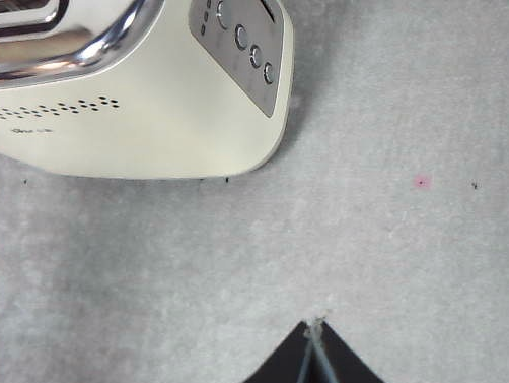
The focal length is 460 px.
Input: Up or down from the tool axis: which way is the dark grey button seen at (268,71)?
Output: Up.
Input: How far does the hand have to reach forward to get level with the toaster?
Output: ~12.4 cm.
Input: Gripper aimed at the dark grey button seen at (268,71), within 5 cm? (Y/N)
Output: N.
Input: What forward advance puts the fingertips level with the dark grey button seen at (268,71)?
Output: ~22.0 cm.
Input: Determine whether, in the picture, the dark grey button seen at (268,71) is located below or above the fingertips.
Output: Above.
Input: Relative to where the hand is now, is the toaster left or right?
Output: Left.
